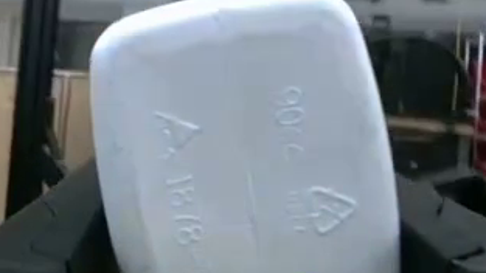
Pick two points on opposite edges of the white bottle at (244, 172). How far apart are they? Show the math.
True size ≈ 4.1 cm
Opposite edges: (102, 189), (390, 156)
Size in pixels = √((390 − 102)² + (189 − 156)²) = 290 px
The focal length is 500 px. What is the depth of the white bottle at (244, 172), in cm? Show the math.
Depth = focal length × true size / size in pixels = 500 × 4.1 / 290 = 7.1 cm
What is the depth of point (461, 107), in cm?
335.9
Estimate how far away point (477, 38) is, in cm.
369.3
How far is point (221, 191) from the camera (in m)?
0.069
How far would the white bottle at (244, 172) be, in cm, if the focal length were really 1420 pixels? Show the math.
Depth = focal length × true size / size in pixels = 1420 × 4.1 / 290 = 20.1 cm
